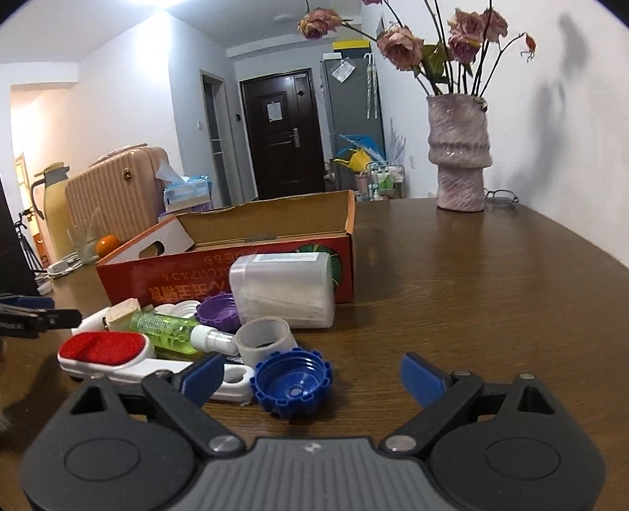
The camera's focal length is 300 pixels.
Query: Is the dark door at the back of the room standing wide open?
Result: No, it's shut
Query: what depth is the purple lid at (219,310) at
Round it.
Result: It's 11 inches away.
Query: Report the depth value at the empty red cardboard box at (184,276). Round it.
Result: Depth: 12 inches.
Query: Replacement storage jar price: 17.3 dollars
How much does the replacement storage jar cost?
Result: 17.3 dollars
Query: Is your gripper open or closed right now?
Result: Open
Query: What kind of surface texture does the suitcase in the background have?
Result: Vertical ridges
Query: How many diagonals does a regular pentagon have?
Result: A regular pentagon has five diagonals.
